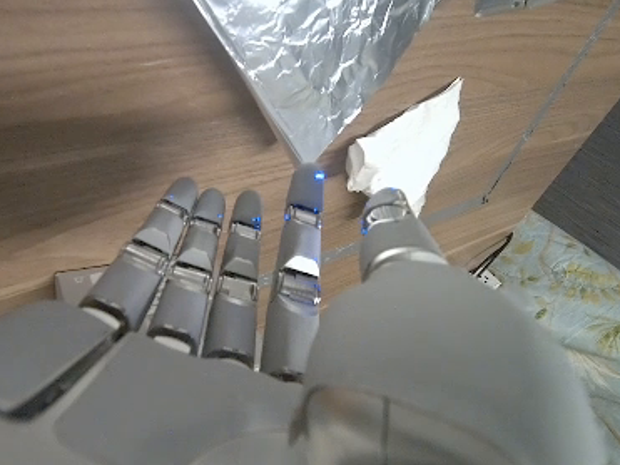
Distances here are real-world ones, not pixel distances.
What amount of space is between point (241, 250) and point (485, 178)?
0.454 metres

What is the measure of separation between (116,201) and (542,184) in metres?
0.667

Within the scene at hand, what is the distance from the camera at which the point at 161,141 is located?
0.673ft

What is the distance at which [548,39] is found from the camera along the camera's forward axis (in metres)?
0.387

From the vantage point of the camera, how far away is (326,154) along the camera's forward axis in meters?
0.298

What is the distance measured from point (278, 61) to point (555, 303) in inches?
31.11

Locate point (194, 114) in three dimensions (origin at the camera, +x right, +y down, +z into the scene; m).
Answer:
(-0.066, -0.061, 0.209)

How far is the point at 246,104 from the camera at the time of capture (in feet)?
0.742

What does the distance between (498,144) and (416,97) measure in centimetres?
19.8

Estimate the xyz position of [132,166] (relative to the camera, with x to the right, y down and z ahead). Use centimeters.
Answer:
(-10.1, -3.4, 20.3)

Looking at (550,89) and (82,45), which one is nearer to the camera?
(82,45)

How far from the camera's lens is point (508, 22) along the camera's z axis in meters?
0.334

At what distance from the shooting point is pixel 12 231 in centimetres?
18.1

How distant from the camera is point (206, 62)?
19.6cm

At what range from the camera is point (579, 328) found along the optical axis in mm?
755

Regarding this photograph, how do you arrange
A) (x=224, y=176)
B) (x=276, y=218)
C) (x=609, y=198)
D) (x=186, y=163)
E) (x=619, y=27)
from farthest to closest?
1. (x=609, y=198)
2. (x=619, y=27)
3. (x=276, y=218)
4. (x=224, y=176)
5. (x=186, y=163)

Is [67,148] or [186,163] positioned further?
[186,163]

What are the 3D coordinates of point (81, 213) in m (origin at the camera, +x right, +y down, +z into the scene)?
(-0.132, -0.010, 0.199)

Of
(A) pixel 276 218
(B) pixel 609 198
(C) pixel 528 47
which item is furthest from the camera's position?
(B) pixel 609 198

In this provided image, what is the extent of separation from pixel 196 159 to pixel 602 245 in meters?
1.842

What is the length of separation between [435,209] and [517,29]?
7.45 inches

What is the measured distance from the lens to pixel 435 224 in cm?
51.6

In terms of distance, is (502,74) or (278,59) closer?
(278,59)
